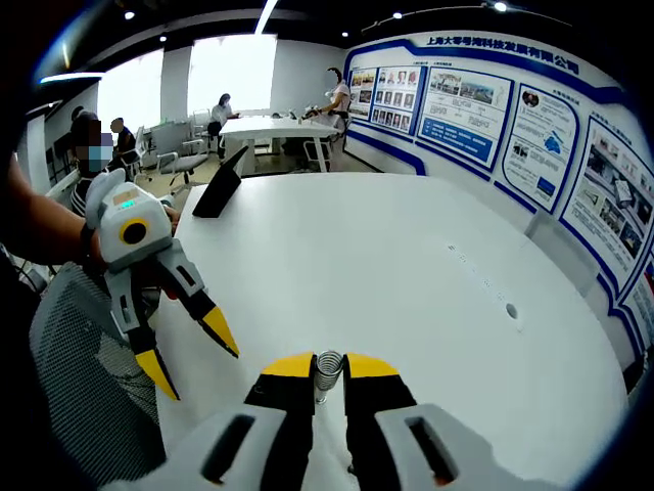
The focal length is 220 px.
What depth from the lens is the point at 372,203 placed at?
0.589m

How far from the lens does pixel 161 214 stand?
0.463 ft

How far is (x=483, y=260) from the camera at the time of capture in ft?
1.464

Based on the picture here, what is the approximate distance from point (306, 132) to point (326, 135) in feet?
0.714

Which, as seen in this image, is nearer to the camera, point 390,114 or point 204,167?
point 390,114

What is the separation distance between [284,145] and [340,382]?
2.705 metres

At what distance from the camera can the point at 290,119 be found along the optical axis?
2.686 m

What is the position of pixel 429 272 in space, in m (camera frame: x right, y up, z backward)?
(0.189, -0.039, -0.382)

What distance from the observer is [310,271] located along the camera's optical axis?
34.9 centimetres

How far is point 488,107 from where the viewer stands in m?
1.362

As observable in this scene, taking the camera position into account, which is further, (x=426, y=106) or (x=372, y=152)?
(x=372, y=152)

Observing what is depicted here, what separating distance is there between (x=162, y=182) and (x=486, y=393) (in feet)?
12.138

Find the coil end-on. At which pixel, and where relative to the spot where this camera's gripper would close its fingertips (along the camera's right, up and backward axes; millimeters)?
(329,365), offset (-5, -3, 15)

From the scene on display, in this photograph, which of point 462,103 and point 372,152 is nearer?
point 462,103

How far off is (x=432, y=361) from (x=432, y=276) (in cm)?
17.7

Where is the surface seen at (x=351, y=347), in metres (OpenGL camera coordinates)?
(0.025, -0.119, -0.251)

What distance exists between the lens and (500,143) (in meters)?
1.411

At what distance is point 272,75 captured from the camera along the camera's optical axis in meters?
3.053
